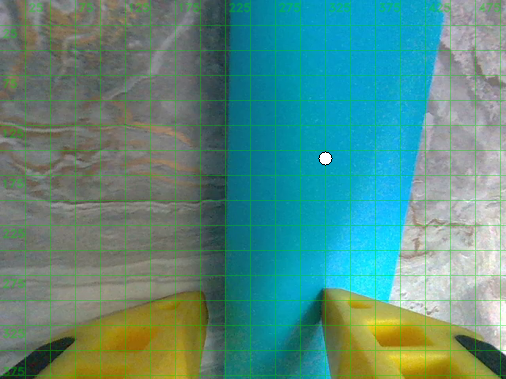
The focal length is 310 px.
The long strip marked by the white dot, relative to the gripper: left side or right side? Right.
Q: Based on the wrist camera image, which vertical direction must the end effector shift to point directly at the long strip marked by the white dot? Up.
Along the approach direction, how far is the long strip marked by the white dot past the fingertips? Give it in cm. 1.4 cm.
